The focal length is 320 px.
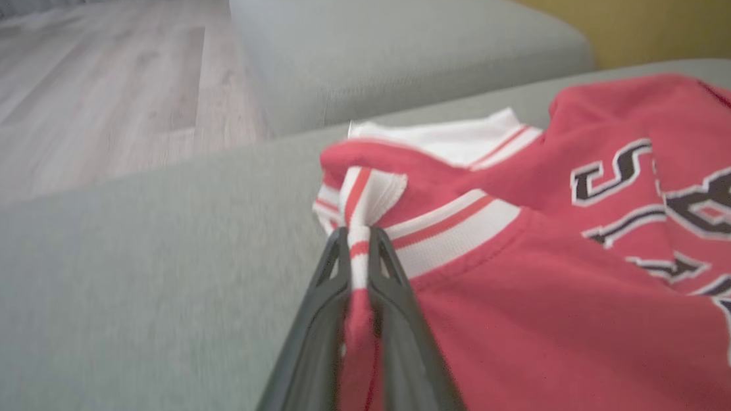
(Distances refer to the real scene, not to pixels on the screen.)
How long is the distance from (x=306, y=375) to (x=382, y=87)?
0.453 meters

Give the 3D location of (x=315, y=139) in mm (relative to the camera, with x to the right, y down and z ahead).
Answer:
(-42, -56, 271)

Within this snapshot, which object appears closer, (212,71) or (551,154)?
(551,154)

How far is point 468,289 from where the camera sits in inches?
4.91

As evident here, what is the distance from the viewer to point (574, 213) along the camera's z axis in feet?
0.576

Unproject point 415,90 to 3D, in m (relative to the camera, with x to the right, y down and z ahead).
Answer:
(0.075, -0.171, 0.481)

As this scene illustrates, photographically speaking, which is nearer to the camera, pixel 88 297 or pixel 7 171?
pixel 88 297

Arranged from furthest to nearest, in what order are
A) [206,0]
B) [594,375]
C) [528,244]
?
[206,0], [528,244], [594,375]

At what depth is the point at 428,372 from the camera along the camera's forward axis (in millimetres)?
60

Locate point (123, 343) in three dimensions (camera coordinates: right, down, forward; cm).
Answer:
(-11.5, 6.6, 14.5)

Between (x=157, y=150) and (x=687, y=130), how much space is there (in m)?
1.104

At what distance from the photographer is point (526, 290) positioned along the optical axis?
4.68 inches

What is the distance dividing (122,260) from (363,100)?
0.359m

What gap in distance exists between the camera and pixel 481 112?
11.76 inches

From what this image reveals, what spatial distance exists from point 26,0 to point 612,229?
3.928 m

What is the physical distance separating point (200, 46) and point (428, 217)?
1.848 m

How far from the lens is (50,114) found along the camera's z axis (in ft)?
3.668

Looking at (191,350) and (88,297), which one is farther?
(88,297)

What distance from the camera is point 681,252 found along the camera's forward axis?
0.155 m

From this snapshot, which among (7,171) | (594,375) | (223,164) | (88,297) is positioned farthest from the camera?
(7,171)

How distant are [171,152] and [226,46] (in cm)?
91.5

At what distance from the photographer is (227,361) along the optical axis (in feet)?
0.450

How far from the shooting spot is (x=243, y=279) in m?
0.168
